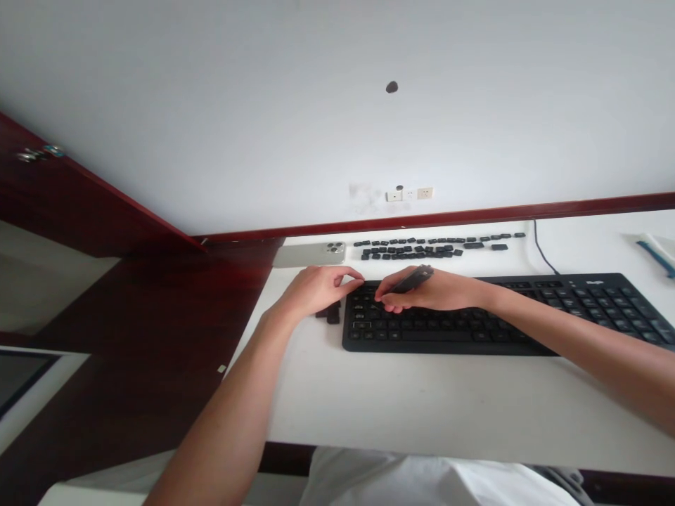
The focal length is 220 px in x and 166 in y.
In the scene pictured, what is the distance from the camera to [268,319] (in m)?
0.304

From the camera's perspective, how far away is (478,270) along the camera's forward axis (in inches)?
14.02

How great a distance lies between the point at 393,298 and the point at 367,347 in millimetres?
113

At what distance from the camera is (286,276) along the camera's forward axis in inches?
18.56

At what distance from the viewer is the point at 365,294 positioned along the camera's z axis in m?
0.378

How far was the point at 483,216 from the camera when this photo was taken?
51.78 inches

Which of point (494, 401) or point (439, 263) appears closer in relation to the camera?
point (494, 401)

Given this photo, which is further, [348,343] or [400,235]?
[400,235]

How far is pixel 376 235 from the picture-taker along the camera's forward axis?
1.591ft

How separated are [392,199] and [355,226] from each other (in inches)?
14.91

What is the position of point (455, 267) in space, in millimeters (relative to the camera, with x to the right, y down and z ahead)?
(212, 34, 372)

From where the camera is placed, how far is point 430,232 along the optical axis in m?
0.450

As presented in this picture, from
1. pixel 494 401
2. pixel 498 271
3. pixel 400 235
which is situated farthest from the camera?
pixel 400 235

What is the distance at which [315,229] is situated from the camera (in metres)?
1.601

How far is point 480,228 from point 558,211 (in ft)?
4.242

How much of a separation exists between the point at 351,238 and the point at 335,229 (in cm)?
111.2

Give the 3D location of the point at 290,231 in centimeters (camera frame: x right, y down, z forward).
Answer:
(-35.5, -21.4, 172.4)

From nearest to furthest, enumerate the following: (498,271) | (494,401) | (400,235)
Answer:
(494,401) → (498,271) → (400,235)

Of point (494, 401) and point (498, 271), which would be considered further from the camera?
point (498, 271)

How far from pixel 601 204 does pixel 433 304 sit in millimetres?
1612

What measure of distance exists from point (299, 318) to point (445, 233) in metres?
0.355

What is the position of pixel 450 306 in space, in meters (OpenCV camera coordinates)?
(0.130, 0.081, 0.238)

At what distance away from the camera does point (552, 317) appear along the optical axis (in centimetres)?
19.3
